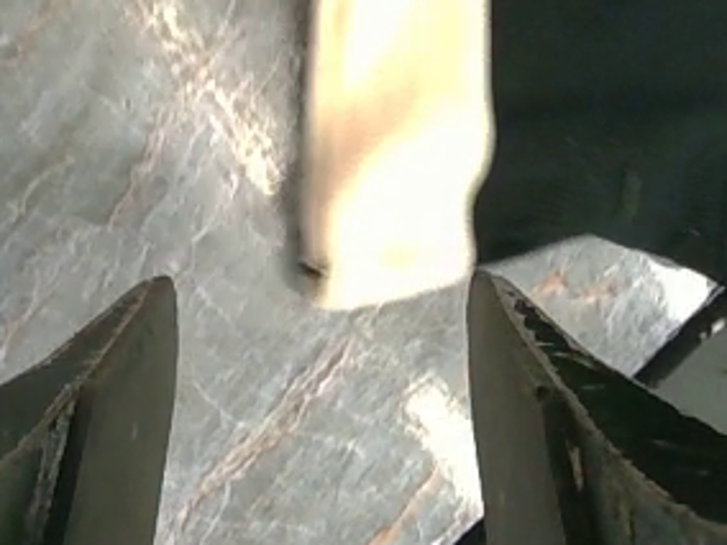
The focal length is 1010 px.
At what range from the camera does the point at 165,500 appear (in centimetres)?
21.2

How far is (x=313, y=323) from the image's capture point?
0.716 ft

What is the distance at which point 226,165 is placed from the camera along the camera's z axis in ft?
0.655

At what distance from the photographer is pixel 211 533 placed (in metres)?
0.220

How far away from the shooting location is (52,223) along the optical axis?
186 millimetres

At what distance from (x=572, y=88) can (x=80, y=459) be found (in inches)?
6.49

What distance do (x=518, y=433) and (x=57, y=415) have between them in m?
0.048

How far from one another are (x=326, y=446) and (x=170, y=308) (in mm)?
93

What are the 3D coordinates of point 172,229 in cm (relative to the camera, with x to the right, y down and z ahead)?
(-3.8, -0.9, 19.8)

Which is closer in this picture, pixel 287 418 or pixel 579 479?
pixel 579 479

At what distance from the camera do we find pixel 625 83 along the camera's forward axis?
23.4 cm

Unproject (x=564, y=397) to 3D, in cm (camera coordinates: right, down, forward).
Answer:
(1.9, 1.2, 10.0)

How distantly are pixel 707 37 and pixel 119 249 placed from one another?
150mm

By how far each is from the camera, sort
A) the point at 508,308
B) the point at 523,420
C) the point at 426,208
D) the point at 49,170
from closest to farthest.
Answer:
1. the point at 523,420
2. the point at 508,308
3. the point at 49,170
4. the point at 426,208

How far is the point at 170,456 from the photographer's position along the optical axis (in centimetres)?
21.1

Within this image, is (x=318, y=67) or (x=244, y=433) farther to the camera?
(x=244, y=433)

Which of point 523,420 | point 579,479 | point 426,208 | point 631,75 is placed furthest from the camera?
point 631,75

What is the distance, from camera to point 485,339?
0.438ft

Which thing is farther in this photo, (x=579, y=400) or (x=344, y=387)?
(x=344, y=387)

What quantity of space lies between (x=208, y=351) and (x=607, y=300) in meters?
0.106

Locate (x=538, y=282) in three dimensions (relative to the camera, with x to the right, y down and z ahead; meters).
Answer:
(0.042, 0.002, 0.245)

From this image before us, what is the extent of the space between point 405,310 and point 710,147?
89 millimetres

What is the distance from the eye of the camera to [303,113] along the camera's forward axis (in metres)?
0.202
